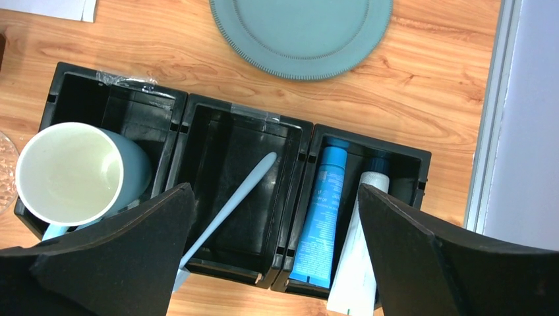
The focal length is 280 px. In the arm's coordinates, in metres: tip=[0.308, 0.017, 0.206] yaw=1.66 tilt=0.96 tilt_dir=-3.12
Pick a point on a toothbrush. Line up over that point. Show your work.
Toothbrush: at (262, 167)
Spot straight below the gripper: (258, 184)
Gap right in the picture ≈ 0.005 m
Gap up in the picture ≈ 0.020 m
Picture right, in the arm's axes = (cos(yaw), sin(yaw)) = (cos(1.66), sin(1.66)) = (-0.089, 0.996)
Picture up, in the arm's axes = (-sin(yaw), cos(yaw)) = (-0.996, -0.089)
Move = gap right × picture right + gap up × picture up = 0.005 × (-0.089, 0.996) + 0.020 × (-0.996, -0.089) = (-0.020, 0.003) m
Goal = tip + move = (0.308, 0.017) + (-0.020, 0.003) = (0.288, 0.020) m
Length of the move = √((-0.020)² + 0.003²) = 0.02022 m
Lined up already (within 0.02 m)? 0.02022 ≥ 0.02, so no
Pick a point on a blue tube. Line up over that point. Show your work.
Blue tube: at (315, 249)
Spot straight below the gripper: (258, 184)
Gap right in the picture ≈ 0.059 m
Gap up in the picture ≈ -0.068 m
Picture right, in the arm's axes = (cos(yaw), sin(yaw)) = (cos(1.66), sin(1.66)) = (-0.089, 0.996)
Picture up, in the arm's axes = (-sin(yaw), cos(yaw)) = (-0.996, -0.089)
Move = gap right × picture right + gap up × picture up = 0.059 × (-0.089, 0.996) + (-0.068) × (-0.996, -0.089) = (0.062, 0.065) m
Goal = tip + move = (0.308, 0.017) + (0.062, 0.065) = (0.370, 0.082) m
Length of the move = √(0.062² + 0.065²) = 0.090 m
Lined up already (within 0.02 m)? 0.090 ≥ 0.02, so no
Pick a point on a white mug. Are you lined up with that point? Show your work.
White mug: at (84, 170)
Spot straight below the gripper: (258, 184)
Gap right in the picture ≈ -0.156 m
Gap up in the picture ≈ 0.014 m
Picture right, in the arm's axes = (cos(yaw), sin(yaw)) = (cos(1.66), sin(1.66)) = (-0.089, 0.996)
Picture up, in the arm's axes = (-sin(yaw), cos(yaw)) = (-0.996, -0.089)
Move = gap right × picture right + gap up × picture up = -0.156 × (-0.089, 0.996) + 0.014 × (-0.996, -0.089) = (0.000, -0.157) m
Goal = tip + move = (0.308, 0.017) + (0.000, -0.157) = (0.308, -0.140) m
Length of the move = √(0.000² + (-0.157)²) = 0.157 m
Lined up (within 0.02 m)? 0.157 ≥ 0.02, so no
